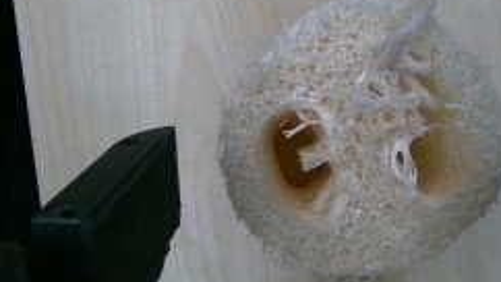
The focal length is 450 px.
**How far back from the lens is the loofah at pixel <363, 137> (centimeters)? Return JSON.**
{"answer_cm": 9.5}

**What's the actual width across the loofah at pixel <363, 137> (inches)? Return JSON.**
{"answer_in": 2.3}

